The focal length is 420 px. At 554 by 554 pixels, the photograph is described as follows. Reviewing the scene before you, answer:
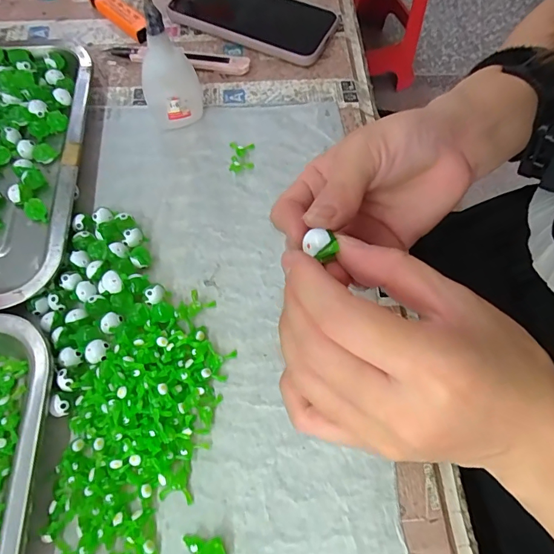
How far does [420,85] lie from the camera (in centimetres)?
159.1

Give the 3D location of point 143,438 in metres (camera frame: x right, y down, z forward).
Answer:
(-0.078, 0.094, 0.244)

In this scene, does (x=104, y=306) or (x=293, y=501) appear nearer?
(x=293, y=501)

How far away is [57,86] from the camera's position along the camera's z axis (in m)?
0.375

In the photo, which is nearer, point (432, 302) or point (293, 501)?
point (432, 302)

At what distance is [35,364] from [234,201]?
0.588ft

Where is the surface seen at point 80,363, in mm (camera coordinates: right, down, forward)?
(-126, 55, 267)

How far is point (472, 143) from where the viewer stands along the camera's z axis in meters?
0.217

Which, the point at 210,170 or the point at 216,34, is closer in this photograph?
the point at 210,170

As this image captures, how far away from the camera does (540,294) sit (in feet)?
0.889

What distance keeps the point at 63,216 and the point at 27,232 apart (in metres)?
0.039

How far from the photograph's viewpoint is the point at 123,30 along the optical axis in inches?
16.54

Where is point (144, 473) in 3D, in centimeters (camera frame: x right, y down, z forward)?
(-7.6, 11.3, 24.0)

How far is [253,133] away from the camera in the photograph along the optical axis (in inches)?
14.29

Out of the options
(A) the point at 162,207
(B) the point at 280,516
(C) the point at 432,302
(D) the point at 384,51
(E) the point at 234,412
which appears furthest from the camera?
(D) the point at 384,51

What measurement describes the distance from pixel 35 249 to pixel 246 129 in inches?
7.74

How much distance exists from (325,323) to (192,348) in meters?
0.149

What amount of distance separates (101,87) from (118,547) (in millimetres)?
370

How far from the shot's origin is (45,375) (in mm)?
254

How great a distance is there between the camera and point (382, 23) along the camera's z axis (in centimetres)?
166.7

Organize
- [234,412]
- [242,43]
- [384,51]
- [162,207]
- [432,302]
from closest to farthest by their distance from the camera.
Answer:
[432,302] → [234,412] → [162,207] → [242,43] → [384,51]

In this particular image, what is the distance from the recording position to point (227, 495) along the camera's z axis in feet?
0.790

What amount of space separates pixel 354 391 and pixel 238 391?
13.7 centimetres
